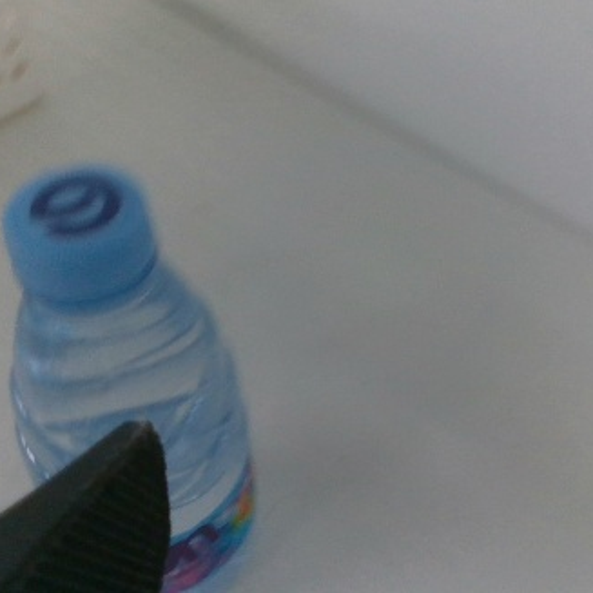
1. How far away from the viewer does the bottle at (131, 383) sit in cm? Don't use digits.
Twenty-two centimetres.
2. Looking at the image, is the blue cap at (78, 238) situated on the gripper's left or right?
Left.
3. Could you estimate how far the blue cap at (78, 238) is from the camera in cm? Don't use digits.
Nineteen centimetres.
4. Give me the side offset to the bottle at (131, 383), measured from the fingertips. (Unit: cm) Don't use digits.
Seven centimetres to the left.
5. Is the blue cap at (78, 238) higher or lower than the gripper's aim point in the wrist camera, and by what distance in cm? Don't use digits.
One centimetre up.
